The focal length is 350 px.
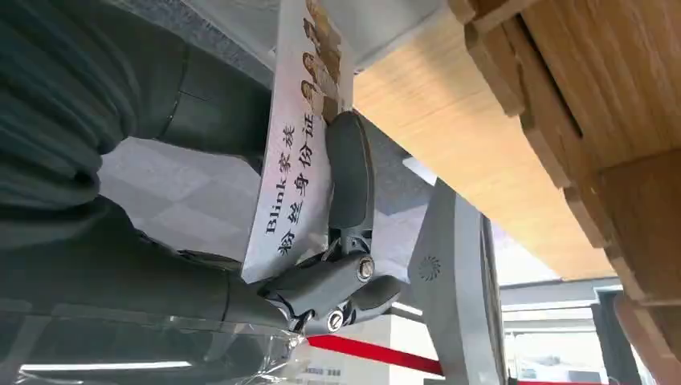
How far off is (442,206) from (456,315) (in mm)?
422

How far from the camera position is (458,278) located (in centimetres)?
120.8

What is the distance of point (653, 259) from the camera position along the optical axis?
0.109 metres

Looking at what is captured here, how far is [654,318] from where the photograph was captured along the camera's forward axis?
0.114 metres

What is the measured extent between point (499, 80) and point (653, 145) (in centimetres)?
8.3

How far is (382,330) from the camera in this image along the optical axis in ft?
10.904

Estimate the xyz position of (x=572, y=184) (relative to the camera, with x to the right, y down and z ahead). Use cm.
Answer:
(6.3, -0.3, 9.4)

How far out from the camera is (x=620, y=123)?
0.120 metres

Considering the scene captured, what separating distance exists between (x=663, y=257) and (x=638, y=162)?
1.44 inches

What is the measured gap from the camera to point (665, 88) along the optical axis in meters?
0.108

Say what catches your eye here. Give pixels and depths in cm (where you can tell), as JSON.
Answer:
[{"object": "white card", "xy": [301, 153]}, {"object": "wooden divided box", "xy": [578, 105], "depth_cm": 12.0}]

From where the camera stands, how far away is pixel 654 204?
4.57 inches

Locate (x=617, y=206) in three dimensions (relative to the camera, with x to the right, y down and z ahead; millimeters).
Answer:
(99, 4, 123)

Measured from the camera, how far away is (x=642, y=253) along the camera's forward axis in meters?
0.112

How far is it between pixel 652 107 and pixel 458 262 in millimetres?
1210
